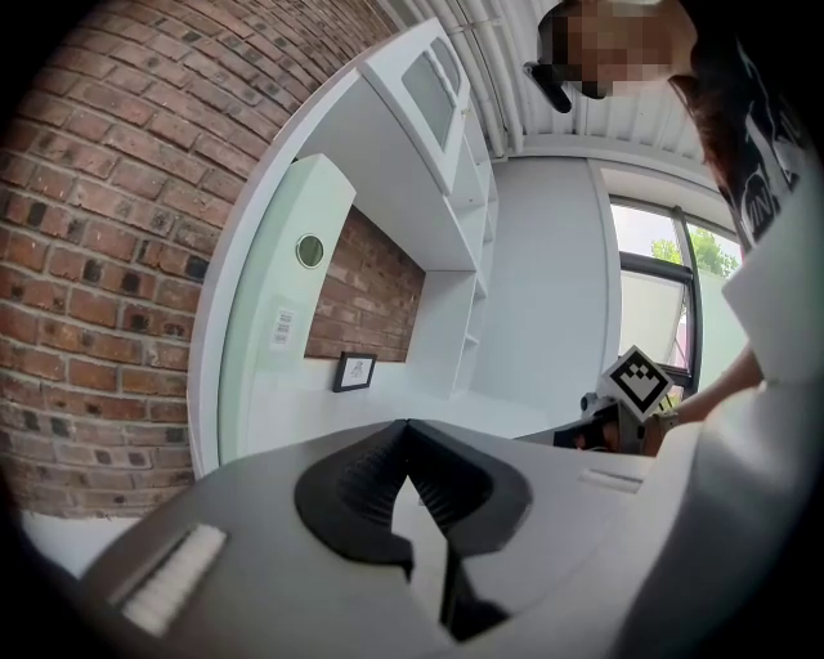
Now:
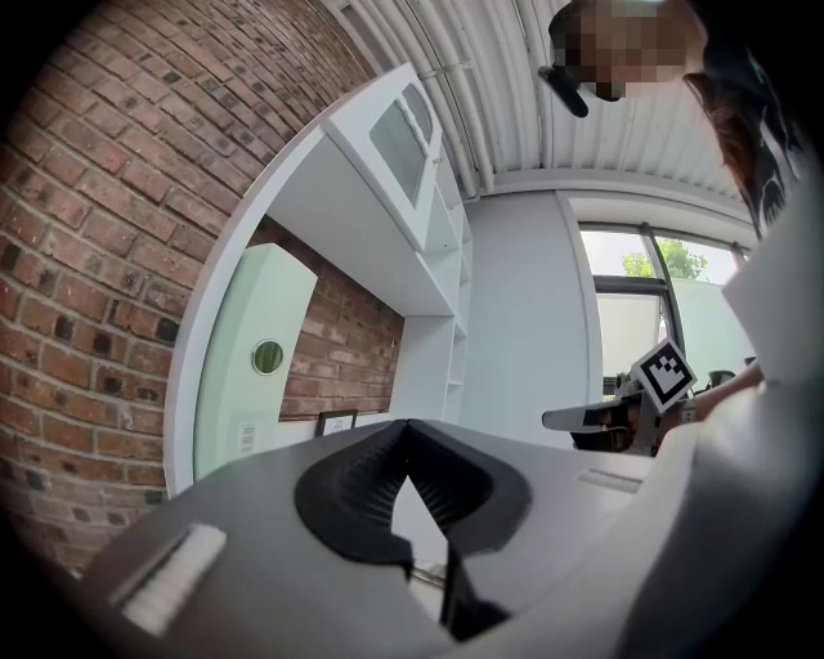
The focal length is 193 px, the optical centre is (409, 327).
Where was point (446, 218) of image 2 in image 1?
[473, 172]
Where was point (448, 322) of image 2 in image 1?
[470, 277]
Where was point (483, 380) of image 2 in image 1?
[498, 343]
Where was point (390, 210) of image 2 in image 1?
[421, 151]
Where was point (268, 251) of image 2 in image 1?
[319, 161]
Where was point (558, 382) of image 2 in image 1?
[572, 353]
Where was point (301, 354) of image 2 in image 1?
[326, 297]
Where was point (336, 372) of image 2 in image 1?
[357, 319]
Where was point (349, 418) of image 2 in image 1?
[368, 362]
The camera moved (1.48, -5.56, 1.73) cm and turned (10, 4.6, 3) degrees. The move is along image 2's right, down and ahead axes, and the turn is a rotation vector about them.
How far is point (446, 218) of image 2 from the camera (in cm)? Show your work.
In image 1: (473, 172)
Lens distortion: too large to triangulate
Estimated depth: about 67.9 cm
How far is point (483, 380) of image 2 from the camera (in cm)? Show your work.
In image 1: (498, 343)
Lens distortion: small
With the camera's turn undone = (498, 343) rotated by (-10, -4.6, -3) degrees = (484, 372)
Parallax in y = 372 - 380 = -8 px, too small to triangulate
Estimated depth: about 118.3 cm
